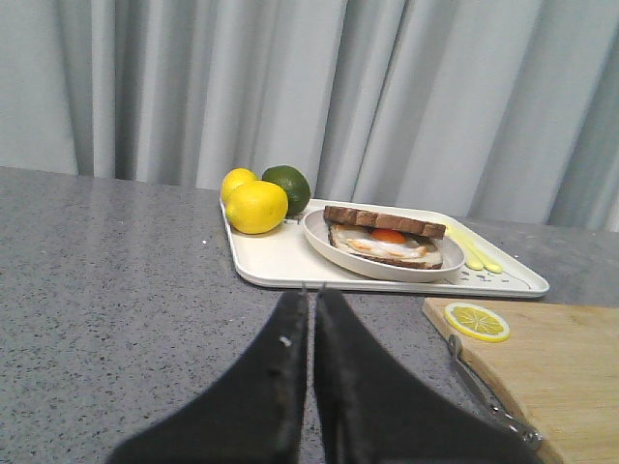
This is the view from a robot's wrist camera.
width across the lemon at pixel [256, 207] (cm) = 8
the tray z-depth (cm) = 53
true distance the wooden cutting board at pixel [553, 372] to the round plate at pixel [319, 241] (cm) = 25
